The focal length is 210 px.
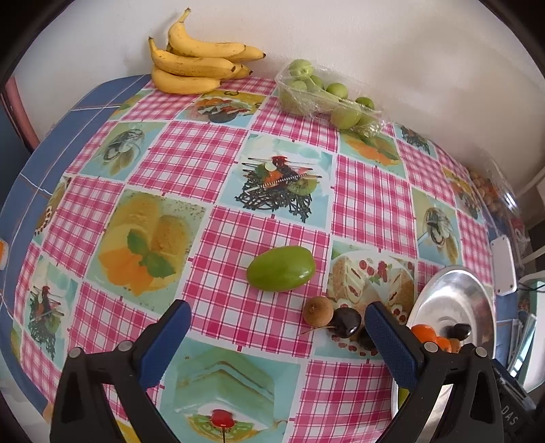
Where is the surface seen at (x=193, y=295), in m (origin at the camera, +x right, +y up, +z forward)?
(-0.073, -0.049, 0.171)

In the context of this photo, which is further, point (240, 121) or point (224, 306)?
point (240, 121)

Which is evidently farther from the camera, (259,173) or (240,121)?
(240,121)

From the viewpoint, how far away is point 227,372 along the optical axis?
5.85 inches

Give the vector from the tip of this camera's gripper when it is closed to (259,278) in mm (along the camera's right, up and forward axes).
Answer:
(-14, 4, 35)

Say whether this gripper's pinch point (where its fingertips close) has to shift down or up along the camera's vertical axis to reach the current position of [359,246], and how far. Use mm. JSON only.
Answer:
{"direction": "up", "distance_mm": 28}

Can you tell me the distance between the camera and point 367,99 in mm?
291

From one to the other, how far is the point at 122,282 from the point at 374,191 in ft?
1.020

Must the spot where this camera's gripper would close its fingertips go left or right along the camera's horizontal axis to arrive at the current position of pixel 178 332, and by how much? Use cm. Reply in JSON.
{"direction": "left", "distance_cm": 4.7}

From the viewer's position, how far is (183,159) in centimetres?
22.7

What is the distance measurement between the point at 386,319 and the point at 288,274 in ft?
0.296

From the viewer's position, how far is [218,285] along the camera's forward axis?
0.587ft

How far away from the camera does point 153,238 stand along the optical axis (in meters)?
0.185

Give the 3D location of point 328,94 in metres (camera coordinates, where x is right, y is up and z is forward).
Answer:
(0.075, 0.208, 0.241)

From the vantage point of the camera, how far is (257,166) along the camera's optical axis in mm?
236

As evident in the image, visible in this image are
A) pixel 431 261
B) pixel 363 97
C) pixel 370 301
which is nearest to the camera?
pixel 370 301

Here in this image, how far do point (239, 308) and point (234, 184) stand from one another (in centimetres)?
13.1

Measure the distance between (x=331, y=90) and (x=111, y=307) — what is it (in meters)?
0.444

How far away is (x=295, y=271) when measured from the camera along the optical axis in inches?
6.49

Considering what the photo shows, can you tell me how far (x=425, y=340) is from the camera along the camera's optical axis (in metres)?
0.147

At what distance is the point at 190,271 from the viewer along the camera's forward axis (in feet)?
0.588

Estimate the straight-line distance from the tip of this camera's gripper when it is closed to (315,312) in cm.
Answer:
5.0

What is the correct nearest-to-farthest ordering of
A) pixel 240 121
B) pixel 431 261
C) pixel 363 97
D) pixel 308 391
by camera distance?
1. pixel 308 391
2. pixel 431 261
3. pixel 240 121
4. pixel 363 97

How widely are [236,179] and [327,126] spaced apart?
183mm

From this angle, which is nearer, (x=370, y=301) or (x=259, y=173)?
(x=370, y=301)

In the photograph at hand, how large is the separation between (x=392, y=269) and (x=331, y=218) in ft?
0.302

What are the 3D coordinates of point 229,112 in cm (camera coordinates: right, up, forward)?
(-7.2, 19.3, 27.1)
